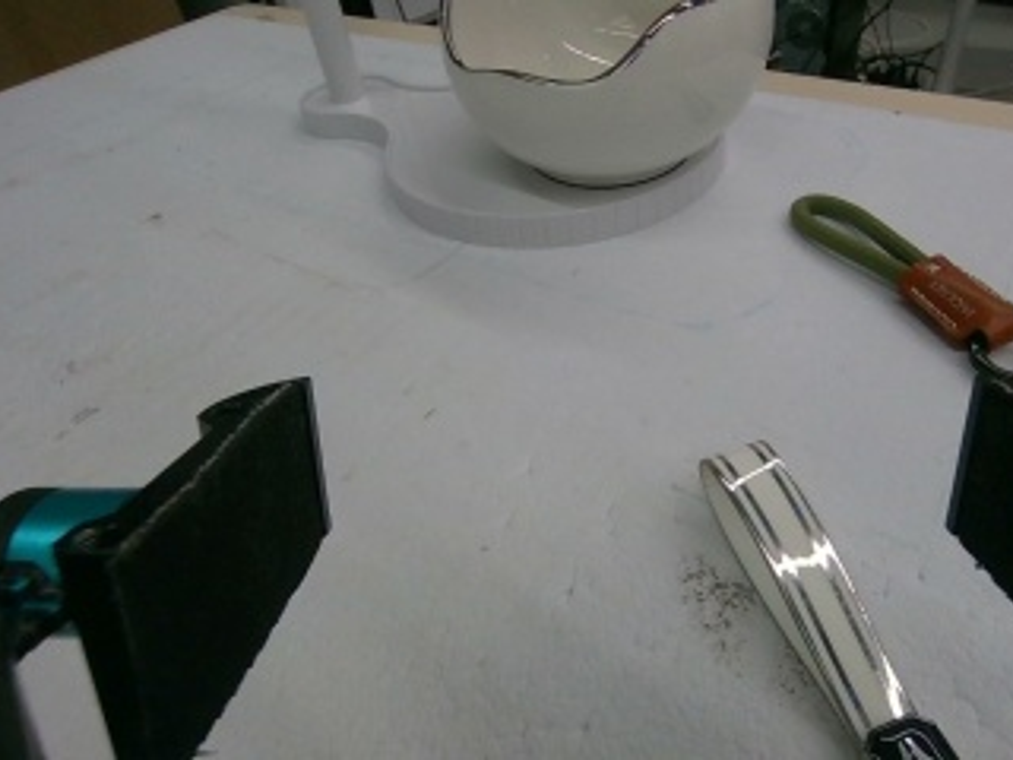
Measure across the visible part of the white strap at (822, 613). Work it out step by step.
Actual size ≈ 1.8 cm
Edge pixels: (785, 636), (853, 596)
Size in the image = sqrt((853 - 785)^2 + (636 - 596)^2) = 79 px
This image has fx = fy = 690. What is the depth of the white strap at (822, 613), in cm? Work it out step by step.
Depth = focal length * actual size / size in the image = 690 * 1.8 / 79 = 15.7 cm
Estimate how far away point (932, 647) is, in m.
0.156
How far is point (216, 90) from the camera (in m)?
0.472
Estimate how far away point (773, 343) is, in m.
0.234
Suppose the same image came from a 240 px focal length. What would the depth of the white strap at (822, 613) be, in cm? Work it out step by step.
Depth = focal length * actual size / size in the image = 240 * 1.8 / 79 = 5.5 cm
